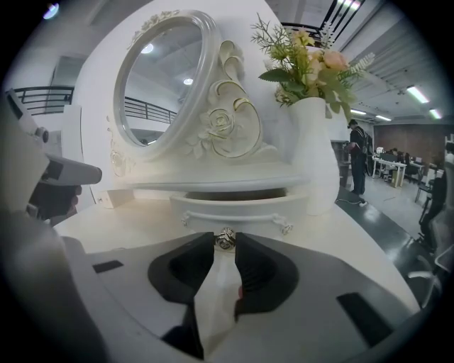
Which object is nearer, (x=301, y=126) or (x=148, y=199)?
(x=301, y=126)

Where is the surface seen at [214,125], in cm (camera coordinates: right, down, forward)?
(-2.7, -11.8, 21.5)

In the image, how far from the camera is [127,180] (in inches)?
14.74

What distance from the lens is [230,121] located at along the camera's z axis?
0.205m

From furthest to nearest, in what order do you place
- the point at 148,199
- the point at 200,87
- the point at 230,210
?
1. the point at 148,199
2. the point at 200,87
3. the point at 230,210

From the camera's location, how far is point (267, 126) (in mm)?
224

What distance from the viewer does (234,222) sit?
11.6cm

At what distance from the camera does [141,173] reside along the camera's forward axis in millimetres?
340

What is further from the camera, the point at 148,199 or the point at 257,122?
the point at 148,199

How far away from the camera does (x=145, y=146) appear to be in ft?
0.988

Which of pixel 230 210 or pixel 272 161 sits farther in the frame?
pixel 272 161

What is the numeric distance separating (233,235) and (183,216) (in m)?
0.068

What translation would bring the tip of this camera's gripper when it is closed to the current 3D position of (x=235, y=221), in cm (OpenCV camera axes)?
(1.6, -0.7, 0.9)

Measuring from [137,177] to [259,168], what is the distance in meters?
0.440

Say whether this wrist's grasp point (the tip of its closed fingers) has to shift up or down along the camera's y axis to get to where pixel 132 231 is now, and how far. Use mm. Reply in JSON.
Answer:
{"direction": "down", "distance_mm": 65}

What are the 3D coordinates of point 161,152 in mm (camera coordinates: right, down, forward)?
(-184, -77, 273)

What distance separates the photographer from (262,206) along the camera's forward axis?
10.7 centimetres

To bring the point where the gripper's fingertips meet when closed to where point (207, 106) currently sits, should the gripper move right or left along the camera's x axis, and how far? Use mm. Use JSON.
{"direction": "left", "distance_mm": 39}

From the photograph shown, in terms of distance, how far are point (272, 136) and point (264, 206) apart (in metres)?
0.190

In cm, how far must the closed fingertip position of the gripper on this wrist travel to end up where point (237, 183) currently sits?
5.4

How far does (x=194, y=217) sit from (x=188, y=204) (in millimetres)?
19

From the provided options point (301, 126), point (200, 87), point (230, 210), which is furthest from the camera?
point (200, 87)

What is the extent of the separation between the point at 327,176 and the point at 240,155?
0.569ft

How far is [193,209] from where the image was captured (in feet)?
0.411

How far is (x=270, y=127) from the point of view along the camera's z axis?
22.4 cm

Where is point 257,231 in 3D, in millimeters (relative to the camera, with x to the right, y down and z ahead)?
(35, 59, 112)

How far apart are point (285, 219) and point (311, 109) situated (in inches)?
6.78
